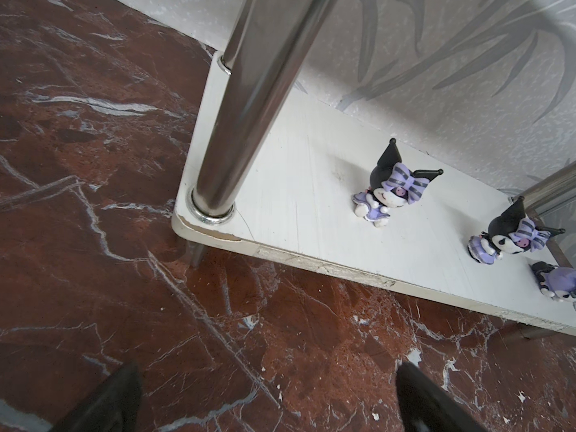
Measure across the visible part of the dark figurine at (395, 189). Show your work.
Real size ≈ 3.8 cm
Opposite edges: (371, 174), (414, 202)
Apparent size = sqrt((414 - 371)^2 + (202 - 174)^2) = 51 px
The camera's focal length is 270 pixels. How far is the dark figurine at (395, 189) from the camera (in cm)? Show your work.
Depth = focal length * real size / apparent size = 270 * 3.8 / 51 = 20.1 cm
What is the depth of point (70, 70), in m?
0.263
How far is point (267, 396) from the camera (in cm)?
19.2
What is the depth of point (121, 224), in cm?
20.9
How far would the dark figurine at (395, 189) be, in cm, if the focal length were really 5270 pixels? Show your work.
Depth = focal length * real size / apparent size = 5270 * 3.8 / 51 = 392.7 cm
